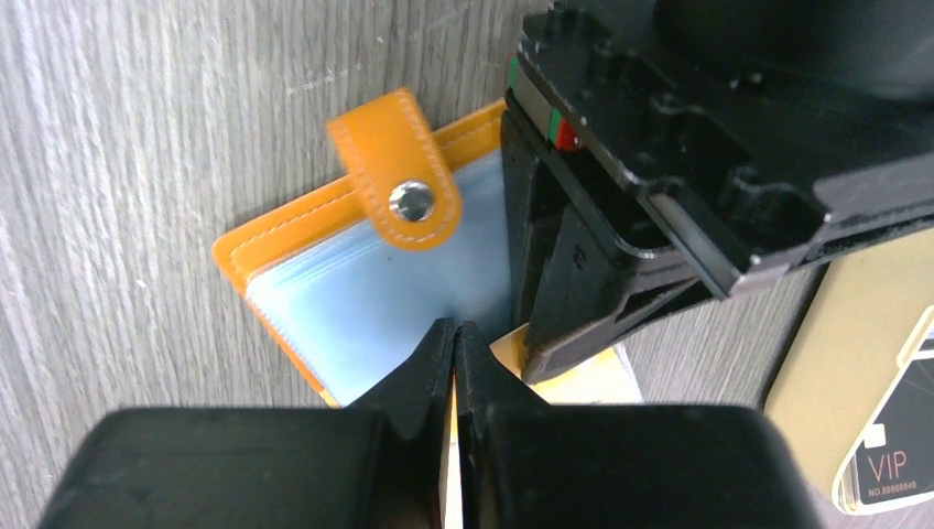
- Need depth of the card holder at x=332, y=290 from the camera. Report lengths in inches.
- 5.1 inches
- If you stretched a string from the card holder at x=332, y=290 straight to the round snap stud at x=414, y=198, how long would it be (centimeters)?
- 3.5 centimeters
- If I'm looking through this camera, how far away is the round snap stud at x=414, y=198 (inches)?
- 4.7 inches
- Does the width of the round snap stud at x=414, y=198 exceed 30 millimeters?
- no
